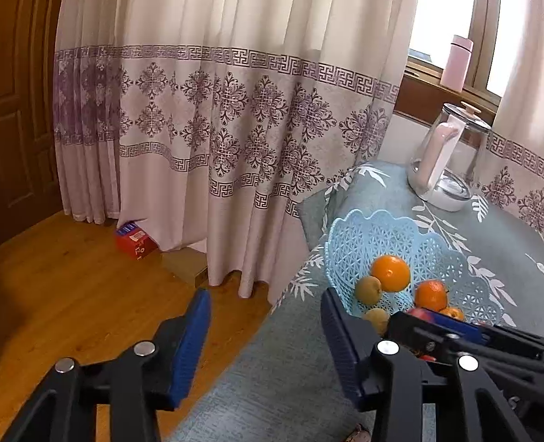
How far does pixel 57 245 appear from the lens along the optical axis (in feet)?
3.677

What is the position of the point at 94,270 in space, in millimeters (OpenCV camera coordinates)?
(-792, 222, 1065)

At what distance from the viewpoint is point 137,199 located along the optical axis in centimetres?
114.2

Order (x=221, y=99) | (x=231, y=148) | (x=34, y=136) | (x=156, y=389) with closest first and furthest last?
(x=156, y=389), (x=221, y=99), (x=231, y=148), (x=34, y=136)

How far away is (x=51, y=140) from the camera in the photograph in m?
1.116

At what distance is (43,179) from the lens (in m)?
1.160

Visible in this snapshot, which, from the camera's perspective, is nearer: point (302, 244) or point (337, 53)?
point (337, 53)

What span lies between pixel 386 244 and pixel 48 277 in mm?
1344

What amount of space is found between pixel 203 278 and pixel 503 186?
1132 mm

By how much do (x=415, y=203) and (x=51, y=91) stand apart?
1606 mm

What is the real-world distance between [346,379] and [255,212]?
0.808 meters

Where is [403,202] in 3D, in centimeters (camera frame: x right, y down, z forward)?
(22.7, -3.3, 44.7)

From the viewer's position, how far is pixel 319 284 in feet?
0.892

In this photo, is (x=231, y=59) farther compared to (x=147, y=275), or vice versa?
(x=147, y=275)

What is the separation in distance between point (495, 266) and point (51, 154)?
5.954 ft

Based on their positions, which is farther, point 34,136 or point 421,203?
point 34,136

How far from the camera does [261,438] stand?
14.7 cm

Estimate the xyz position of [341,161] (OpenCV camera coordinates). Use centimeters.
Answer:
(18.3, -15.6, 71.1)

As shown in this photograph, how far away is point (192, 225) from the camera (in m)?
1.116

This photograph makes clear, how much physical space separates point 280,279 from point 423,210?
651mm

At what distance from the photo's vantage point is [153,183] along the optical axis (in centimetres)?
108.4

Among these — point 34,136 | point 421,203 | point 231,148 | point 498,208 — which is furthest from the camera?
point 34,136

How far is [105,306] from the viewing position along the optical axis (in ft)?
3.066
